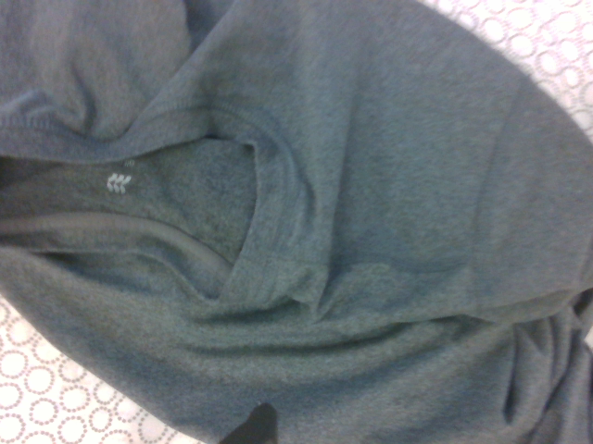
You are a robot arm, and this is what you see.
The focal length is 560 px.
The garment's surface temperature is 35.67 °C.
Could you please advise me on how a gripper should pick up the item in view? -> Pinch a fold of the fabric gently and lift slowly so that it doesn't stretch or snag.
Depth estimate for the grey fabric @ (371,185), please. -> 11.4 inches
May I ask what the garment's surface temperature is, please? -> It is 35.67 °C.
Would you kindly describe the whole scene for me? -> A crumpled grey garment with an open neckline and a small pale logo inside it fills most of the view. It lies on a white surface patterned with rings of small dots. A dark shape, possibly a gripper tip, pokes in at the bottom edge.
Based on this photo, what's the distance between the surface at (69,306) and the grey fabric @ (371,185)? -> 6.5 inches
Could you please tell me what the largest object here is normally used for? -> It is normally worn on the body as clothing.
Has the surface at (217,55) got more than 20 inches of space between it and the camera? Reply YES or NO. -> NO
